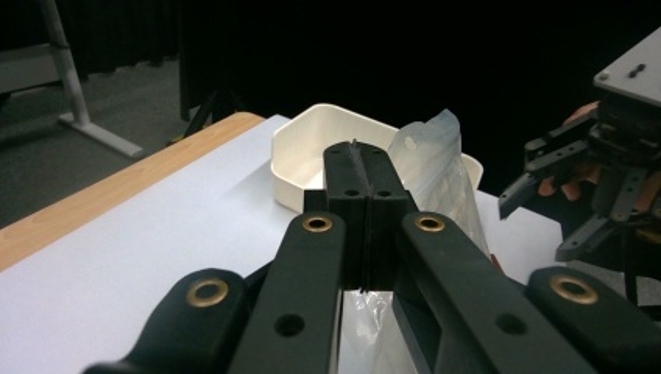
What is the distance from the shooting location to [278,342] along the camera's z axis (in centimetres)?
4.9

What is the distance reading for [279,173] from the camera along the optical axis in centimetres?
44.1

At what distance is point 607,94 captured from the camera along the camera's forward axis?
0.255m

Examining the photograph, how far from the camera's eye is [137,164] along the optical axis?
483 millimetres

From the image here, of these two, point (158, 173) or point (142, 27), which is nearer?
point (158, 173)

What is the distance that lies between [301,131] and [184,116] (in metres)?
1.538

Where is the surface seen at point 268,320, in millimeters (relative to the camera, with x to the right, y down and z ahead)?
(-10, 21, 53)

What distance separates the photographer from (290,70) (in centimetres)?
119.0

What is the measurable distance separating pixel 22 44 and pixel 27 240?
158.3 centimetres

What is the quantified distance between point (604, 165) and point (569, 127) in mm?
41

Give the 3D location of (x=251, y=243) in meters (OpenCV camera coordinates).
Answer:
(-0.088, 0.063, 0.378)

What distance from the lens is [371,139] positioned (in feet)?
1.564

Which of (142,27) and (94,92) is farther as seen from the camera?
(142,27)

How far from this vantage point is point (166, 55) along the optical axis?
2488mm

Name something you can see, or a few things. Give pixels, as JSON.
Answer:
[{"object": "bag", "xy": [437, 156]}]

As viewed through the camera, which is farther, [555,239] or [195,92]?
[195,92]

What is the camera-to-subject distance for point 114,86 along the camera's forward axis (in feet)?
6.859

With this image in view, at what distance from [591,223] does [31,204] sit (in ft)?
5.398
